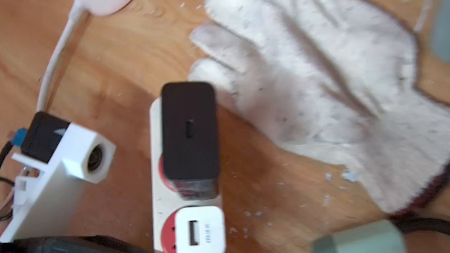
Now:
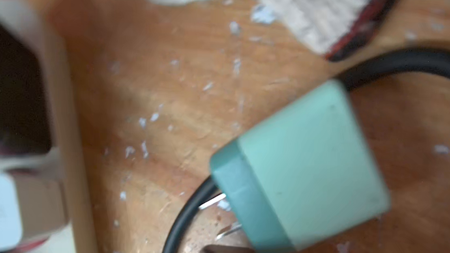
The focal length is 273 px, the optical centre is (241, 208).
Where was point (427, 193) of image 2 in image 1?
out of view
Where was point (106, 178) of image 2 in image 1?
hidden
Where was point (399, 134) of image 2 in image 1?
out of view
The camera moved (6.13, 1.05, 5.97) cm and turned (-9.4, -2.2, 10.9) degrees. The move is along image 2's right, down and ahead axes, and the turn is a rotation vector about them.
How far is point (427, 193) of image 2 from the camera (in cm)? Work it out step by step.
Same point in image 1: out of view, so can't triangulate
Depth ≈ 9.4 cm
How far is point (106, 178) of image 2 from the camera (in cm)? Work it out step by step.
Same point in image 1: hidden, so can't triangulate
Depth ≈ 15.4 cm
